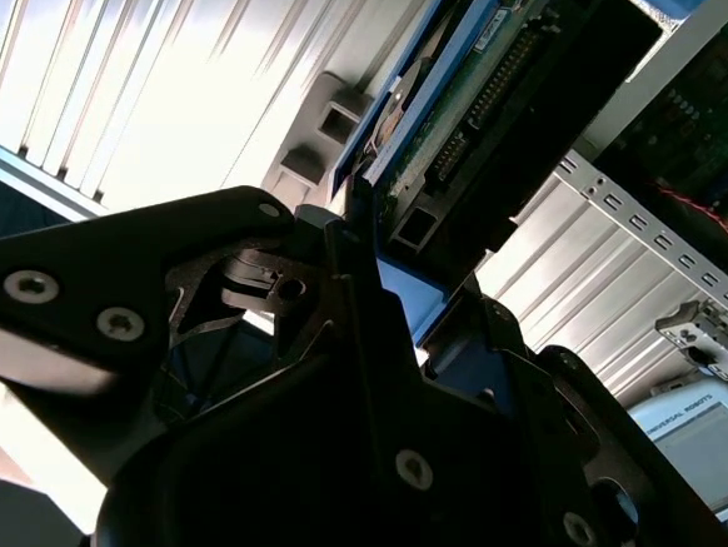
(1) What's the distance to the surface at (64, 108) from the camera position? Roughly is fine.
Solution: 0.45m
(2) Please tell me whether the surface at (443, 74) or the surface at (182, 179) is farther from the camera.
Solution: the surface at (182, 179)
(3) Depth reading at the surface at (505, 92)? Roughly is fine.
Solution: 0.11m
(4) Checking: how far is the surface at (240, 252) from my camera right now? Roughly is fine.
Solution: 0.10m
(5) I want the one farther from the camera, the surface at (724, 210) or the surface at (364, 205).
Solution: the surface at (724, 210)
